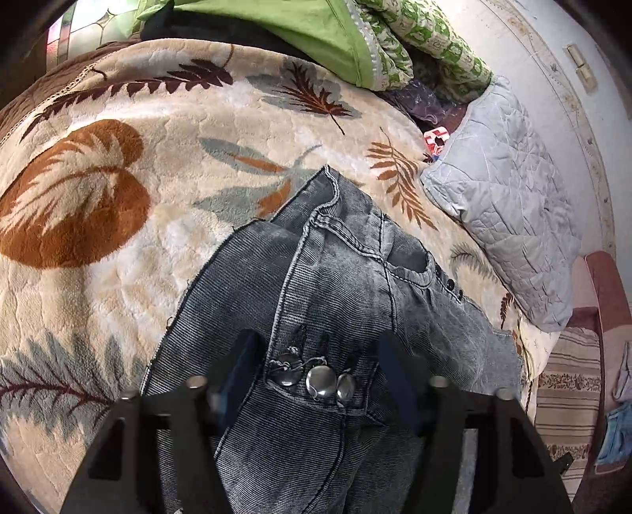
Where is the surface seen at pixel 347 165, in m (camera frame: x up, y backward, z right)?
(0.118, -0.249, 0.036)

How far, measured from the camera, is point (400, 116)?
361 millimetres

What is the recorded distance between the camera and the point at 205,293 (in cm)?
11.1

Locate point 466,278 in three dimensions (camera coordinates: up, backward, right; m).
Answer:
(-0.010, -0.339, 0.246)

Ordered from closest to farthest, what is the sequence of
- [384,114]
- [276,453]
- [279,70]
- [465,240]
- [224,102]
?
[276,453] → [224,102] → [279,70] → [384,114] → [465,240]

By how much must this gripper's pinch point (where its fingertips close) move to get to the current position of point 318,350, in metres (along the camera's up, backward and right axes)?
(-0.004, 0.015, 0.002)

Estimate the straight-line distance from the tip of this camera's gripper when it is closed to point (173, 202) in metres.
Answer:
0.12

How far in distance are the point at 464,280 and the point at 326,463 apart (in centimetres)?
33.8

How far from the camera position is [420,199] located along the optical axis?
1.076ft

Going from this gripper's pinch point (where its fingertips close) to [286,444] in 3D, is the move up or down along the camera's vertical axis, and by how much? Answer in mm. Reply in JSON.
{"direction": "down", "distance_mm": 52}

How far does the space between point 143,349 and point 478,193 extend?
1.528ft

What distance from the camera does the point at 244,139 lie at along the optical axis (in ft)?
0.60

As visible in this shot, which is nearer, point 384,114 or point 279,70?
point 279,70

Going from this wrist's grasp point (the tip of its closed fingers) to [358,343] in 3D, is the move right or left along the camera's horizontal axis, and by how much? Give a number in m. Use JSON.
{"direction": "right", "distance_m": 0.024}

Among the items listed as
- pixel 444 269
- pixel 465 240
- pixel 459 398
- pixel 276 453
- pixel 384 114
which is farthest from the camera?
pixel 465 240

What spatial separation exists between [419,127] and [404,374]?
54.2cm

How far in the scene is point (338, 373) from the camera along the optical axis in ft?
0.38

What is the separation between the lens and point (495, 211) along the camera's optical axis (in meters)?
0.33

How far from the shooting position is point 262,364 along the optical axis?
104 mm

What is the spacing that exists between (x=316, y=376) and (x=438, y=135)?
540 millimetres

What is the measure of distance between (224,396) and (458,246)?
406mm

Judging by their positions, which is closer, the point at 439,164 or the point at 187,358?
the point at 187,358

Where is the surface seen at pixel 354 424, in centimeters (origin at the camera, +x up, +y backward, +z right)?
(-8.7, -11.8, 2.2)

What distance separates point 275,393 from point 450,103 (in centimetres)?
67.6

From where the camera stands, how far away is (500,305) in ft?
1.37

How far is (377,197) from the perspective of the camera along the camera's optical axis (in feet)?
0.83

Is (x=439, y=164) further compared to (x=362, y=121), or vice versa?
(x=439, y=164)
